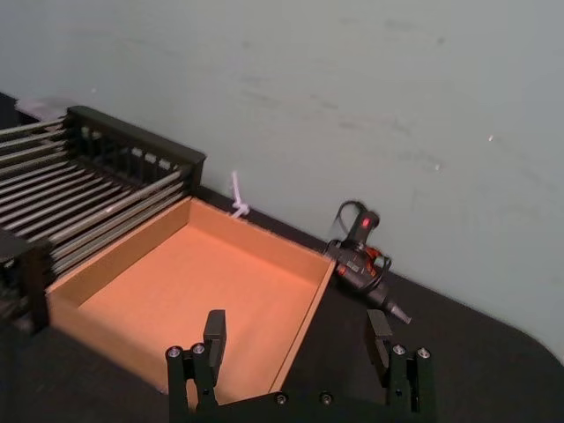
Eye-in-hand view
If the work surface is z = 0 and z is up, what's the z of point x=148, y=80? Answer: Its height is 5 in.
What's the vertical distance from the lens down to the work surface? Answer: It's 11 in up.
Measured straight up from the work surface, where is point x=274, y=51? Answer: It's 8 in up.
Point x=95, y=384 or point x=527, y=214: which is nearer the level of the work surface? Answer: It's point x=95, y=384.
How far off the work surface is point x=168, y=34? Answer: Its height is 8 in.
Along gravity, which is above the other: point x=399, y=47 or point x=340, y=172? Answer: It's point x=399, y=47.
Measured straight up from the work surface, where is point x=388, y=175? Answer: Its height is 5 in.
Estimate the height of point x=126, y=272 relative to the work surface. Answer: It's 0 in up.
